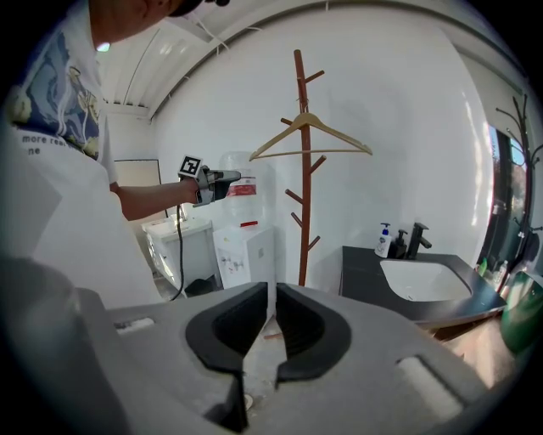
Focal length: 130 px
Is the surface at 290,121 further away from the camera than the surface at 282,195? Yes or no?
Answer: no
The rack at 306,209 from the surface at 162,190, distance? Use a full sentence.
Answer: The 3D distance between the rack at 306,209 and the surface at 162,190 comes to 47.8 centimeters.
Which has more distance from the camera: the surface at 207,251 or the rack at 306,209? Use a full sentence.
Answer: Checking the rack at 306,209 against the surface at 207,251, the farther from the camera turns out to be the surface at 207,251.
